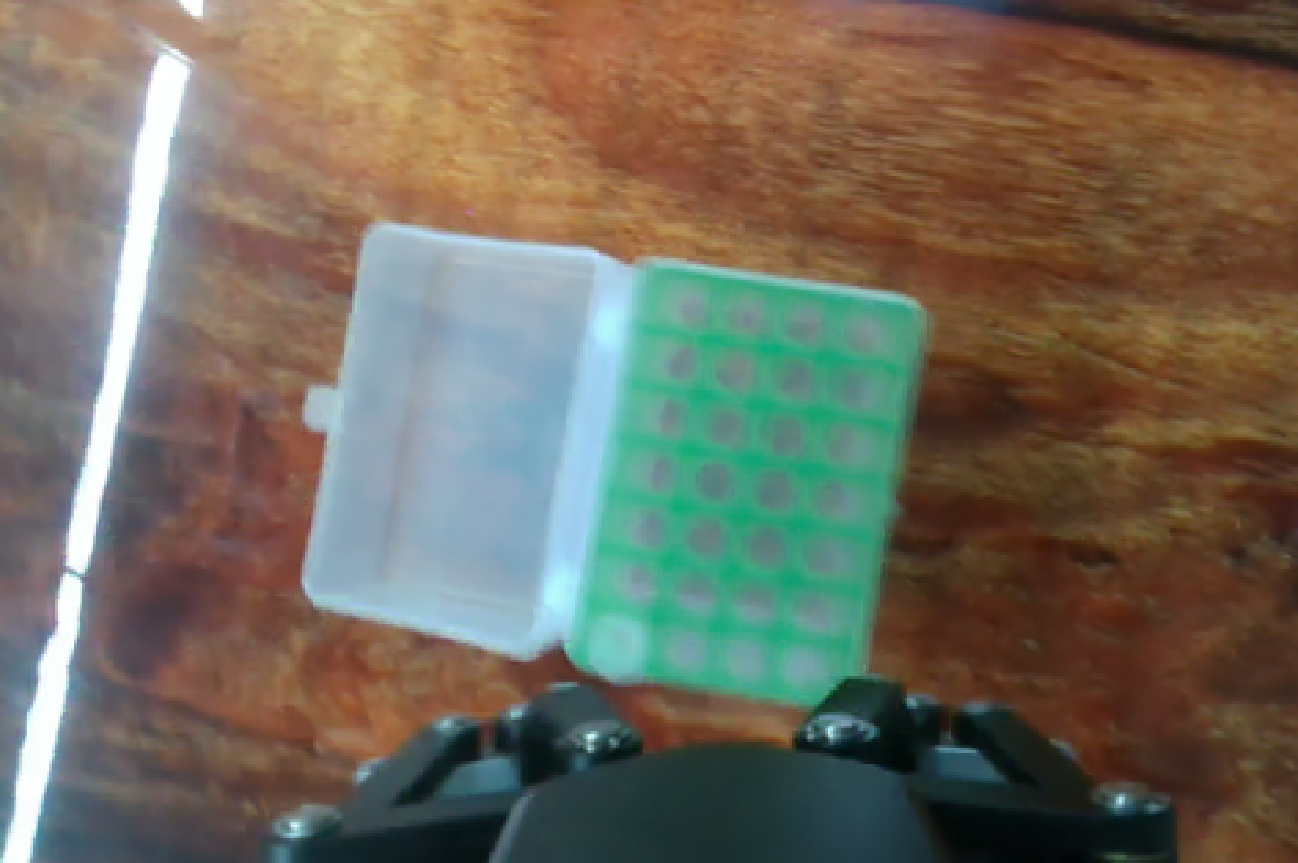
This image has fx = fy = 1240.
Grasp planning: width of the shorter green-topped box at [617, 432]? Round it.
0.11 metres.

